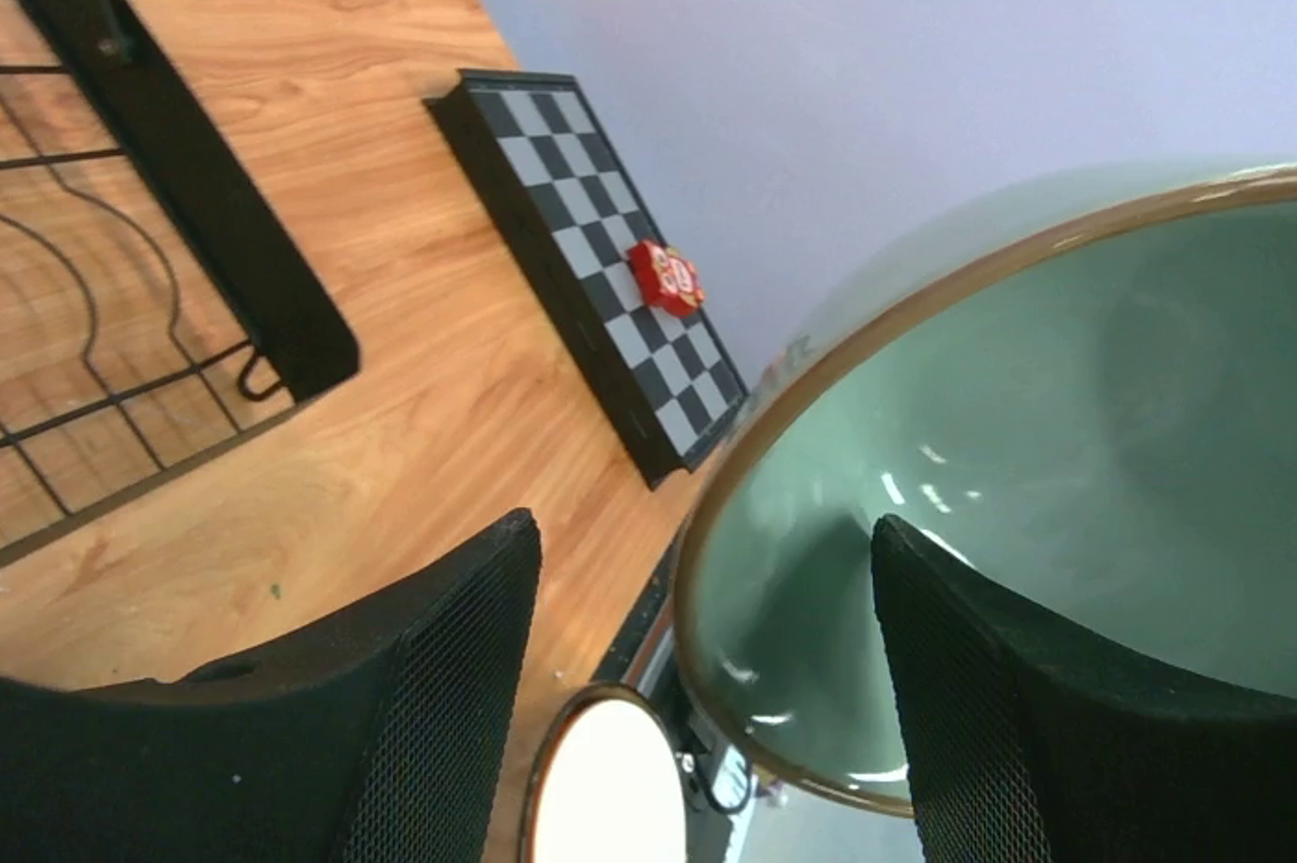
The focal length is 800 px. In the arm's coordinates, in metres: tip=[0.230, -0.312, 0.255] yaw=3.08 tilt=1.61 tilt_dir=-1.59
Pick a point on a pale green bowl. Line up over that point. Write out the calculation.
Pale green bowl: at (1136, 373)
Where the gripper would land: (703, 526)
Gap right in the image ≈ 0.005 m
Gap up in the image ≈ -0.004 m
Image right, in the arm's axes = (cos(yaw), sin(yaw)) = (cos(3.08), sin(3.08)) = (-0.998, 0.062)
Image up, in the arm's axes = (-sin(yaw), cos(yaw)) = (-0.062, -0.998)
Move = gap right × image right + gap up × image up = 0.005 × (-0.998, 0.062) + (-0.004) × (-0.062, -0.998) = (-0.005, 0.004) m
Goal = tip + move = (0.230, -0.312) + (-0.005, 0.004) = (0.225, -0.308) m
Length of the move = √((-0.005)² + 0.004²) = 0.006 m
Lined up already (within 0.02 m)? 0.006 < 0.02, so yes
